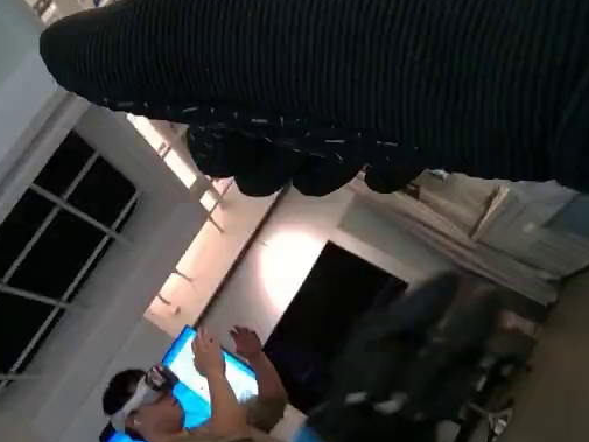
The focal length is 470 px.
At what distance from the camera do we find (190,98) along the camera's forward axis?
0.253 ft

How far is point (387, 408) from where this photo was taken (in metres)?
0.187

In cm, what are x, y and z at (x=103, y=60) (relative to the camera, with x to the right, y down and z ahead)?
(-3.2, -2.7, 7.8)

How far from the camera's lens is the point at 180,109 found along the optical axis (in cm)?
7.9

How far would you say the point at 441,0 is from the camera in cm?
6.4

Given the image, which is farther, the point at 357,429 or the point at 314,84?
the point at 357,429

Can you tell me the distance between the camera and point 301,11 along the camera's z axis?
0.068m

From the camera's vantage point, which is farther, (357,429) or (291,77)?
(357,429)

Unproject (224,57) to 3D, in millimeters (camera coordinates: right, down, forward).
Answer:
(-11, -25, 72)

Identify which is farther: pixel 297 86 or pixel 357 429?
pixel 357 429

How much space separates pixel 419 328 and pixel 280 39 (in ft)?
0.476

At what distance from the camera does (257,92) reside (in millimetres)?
73

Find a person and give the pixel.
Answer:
(162,418)

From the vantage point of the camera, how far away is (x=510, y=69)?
0.061 meters

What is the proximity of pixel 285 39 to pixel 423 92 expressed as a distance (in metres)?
0.021

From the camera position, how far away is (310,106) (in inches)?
2.80

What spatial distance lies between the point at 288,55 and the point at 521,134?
3.4cm
